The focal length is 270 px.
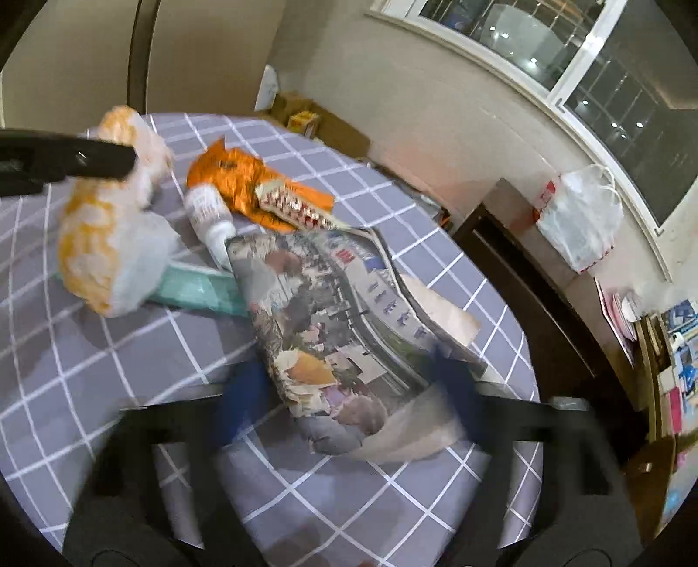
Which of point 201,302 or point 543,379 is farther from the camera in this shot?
point 543,379

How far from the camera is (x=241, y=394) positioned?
0.074m

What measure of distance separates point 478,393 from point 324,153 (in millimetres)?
246

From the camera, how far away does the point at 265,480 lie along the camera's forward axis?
0.282 feet

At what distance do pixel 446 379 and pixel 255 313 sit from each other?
78mm

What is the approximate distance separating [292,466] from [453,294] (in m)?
0.166

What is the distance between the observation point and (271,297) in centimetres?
10.7

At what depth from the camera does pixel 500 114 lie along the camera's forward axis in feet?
2.273

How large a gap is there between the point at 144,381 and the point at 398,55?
1152mm

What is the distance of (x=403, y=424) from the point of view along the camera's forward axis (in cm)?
8.8

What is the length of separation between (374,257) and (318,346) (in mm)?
63

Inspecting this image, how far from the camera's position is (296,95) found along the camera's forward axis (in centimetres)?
102.3

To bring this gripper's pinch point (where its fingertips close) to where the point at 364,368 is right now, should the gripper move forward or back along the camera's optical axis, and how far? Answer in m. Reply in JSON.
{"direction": "back", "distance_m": 0.027}

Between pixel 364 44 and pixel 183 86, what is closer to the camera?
pixel 183 86

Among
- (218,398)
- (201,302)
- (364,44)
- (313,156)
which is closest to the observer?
(218,398)

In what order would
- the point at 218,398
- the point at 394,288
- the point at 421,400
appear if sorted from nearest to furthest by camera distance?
the point at 218,398
the point at 421,400
the point at 394,288

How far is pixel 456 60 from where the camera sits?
0.677m

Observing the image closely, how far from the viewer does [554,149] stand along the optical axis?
630mm

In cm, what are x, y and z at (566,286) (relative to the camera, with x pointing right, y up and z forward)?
(52.2, -4.2, 49.7)

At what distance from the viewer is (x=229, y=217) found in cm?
13.9

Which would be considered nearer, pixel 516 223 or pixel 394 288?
pixel 394 288

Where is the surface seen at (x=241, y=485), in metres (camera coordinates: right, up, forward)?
(-0.047, -0.093, 0.080)

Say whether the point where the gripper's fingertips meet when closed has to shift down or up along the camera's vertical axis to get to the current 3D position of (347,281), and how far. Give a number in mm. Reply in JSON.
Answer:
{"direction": "up", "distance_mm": 31}

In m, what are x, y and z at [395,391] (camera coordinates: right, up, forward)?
(0.017, -0.048, 0.096)

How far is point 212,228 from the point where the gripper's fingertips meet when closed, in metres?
0.096

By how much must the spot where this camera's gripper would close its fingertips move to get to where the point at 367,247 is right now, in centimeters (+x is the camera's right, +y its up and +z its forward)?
(0.9, 4.8, 2.1)

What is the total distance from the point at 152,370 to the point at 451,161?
3.366 feet
